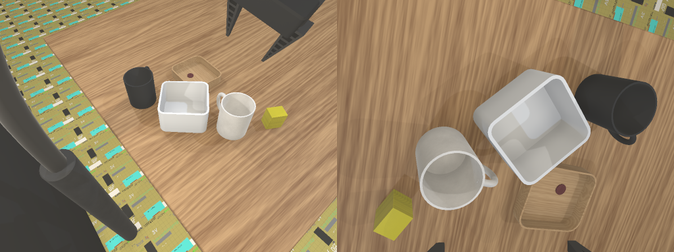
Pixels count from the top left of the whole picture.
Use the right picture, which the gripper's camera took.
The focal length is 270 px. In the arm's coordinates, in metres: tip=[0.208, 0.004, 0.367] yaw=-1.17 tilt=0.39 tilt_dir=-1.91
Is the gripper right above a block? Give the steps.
Block: at (393, 215)
Spot straight below the gripper: (435, 109)
Error right in the image ≈ -0.071 m
Error up in the image ≈ -0.132 m
Image right, in the arm's axes = (cos(yaw), sin(yaw)) = (cos(-1.17), sin(-1.17)) = (0.390, -0.921)
Image up, in the arm's axes = (-sin(yaw), cos(yaw)) = (0.921, 0.390)
Move = error right × image right + error up × image up = -0.071 × (0.390, -0.921) + (-0.132) × (0.921, 0.390) = (-0.149, 0.014) m
New position = tip + move = (0.208, 0.004) + (-0.149, 0.014) = (0.059, 0.018) m
Distance to move = √((-0.149)² + 0.014²) = 0.150 m
Lined up (within 0.02 m)? 0.150 ≥ 0.02, so no
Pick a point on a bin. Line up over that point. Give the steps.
Bin: at (533, 123)
Spot straight below the gripper: (435, 109)
Error right in the image ≈ 0.161 m
Error up in the image ≈ -0.038 m
Image right, in the arm's axes = (cos(yaw), sin(yaw)) = (cos(-1.17), sin(-1.17)) = (0.390, -0.921)
Image up, in the arm's axes = (-sin(yaw), cos(yaw)) = (0.921, 0.390)
Move = error right × image right + error up × image up = 0.161 × (0.390, -0.921) + (-0.038) × (0.921, 0.390) = (0.028, -0.163) m
New position = tip + move = (0.208, 0.004) + (0.028, -0.163) = (0.236, -0.159) m
Distance to move = √(0.028² + (-0.163)²) = 0.165 m
Already lined up (within 0.02 m)? 0.165 ≥ 0.02, so no
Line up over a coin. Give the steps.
Coin: at (560, 189)
Spot straight below the gripper: (435, 109)
Error right in the image ≈ 0.226 m
Error up in the image ≈ -0.175 m
Image right, in the arm's axes = (cos(yaw), sin(yaw)) = (cos(-1.17), sin(-1.17)) = (0.390, -0.921)
Image up, in the arm's axes = (-sin(yaw), cos(yaw)) = (0.921, 0.390)
Move = error right × image right + error up × image up = 0.226 × (0.390, -0.921) + (-0.175) × (0.921, 0.390) = (-0.073, -0.276) m
New position = tip + move = (0.208, 0.004) + (-0.073, -0.276) = (0.135, -0.272) m
Distance to move = √((-0.073)² + (-0.276)²) = 0.285 m
Already lined up (within 0.02 m)? 0.285 ≥ 0.02, so no
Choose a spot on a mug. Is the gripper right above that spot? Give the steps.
Mug: at (450, 170)
Spot straight below the gripper: (435, 109)
Error right in the image ≈ 0.017 m
Error up in the image ≈ -0.102 m
Image right, in the arm's axes = (cos(yaw), sin(yaw)) = (cos(-1.17), sin(-1.17)) = (0.390, -0.921)
Image up, in the arm's axes = (-sin(yaw), cos(yaw)) = (0.921, 0.390)
Move = error right × image right + error up × image up = 0.017 × (0.390, -0.921) + (-0.102) × (0.921, 0.390) = (-0.087, -0.055) m
New position = tip + move = (0.208, 0.004) + (-0.087, -0.055) = (0.121, -0.051) m
Distance to move = √((-0.087)² + (-0.055)²) = 0.103 m
Lined up (within 0.02 m)? 0.103 ≥ 0.02, so no
